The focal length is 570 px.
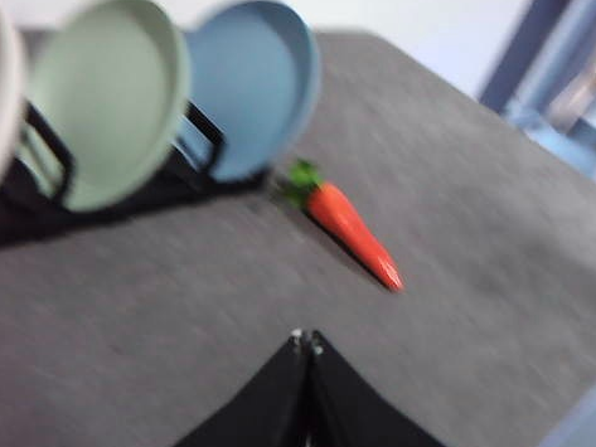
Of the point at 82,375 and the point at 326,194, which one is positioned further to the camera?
the point at 326,194

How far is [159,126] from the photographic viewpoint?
48.8 centimetres

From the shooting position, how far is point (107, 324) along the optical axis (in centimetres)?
44.3

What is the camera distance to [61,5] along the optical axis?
790mm

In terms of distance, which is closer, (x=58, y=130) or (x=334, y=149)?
(x=58, y=130)

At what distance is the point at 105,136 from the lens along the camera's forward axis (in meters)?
0.52

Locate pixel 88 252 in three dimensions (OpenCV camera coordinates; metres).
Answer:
(-0.179, 0.025, 0.495)

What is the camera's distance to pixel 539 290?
651 mm

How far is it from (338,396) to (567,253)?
2.360 feet

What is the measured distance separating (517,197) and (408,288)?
1.041 ft

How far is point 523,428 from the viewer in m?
0.49

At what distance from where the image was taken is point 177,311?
471 mm

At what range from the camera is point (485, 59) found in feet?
5.49

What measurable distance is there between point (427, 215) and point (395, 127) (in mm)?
216

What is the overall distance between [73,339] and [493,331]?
391 millimetres

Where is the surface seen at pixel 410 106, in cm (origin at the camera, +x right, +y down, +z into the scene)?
(18.5, -19.3, 94.4)

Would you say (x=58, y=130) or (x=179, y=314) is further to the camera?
(x=58, y=130)

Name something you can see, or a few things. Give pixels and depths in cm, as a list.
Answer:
- green plate (103,97): 53.0 cm
- orange carrot (352,227): 59.0 cm
